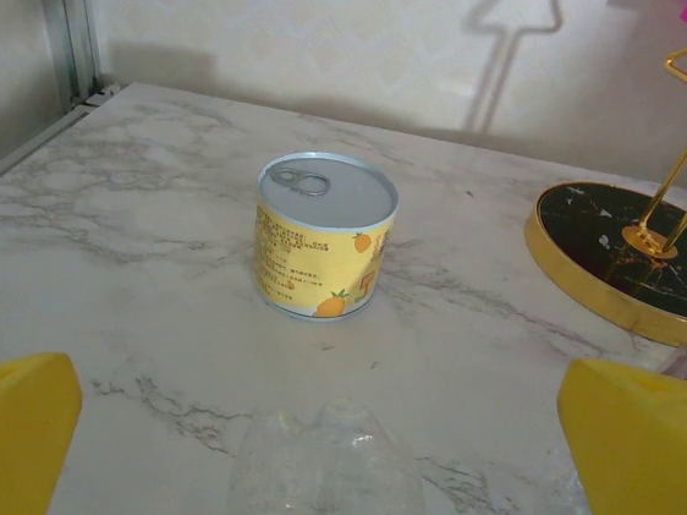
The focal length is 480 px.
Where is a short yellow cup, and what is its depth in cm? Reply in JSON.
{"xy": [324, 236], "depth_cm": 22.7}
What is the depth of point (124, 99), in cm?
44.6
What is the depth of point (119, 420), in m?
0.20
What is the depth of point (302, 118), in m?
0.46
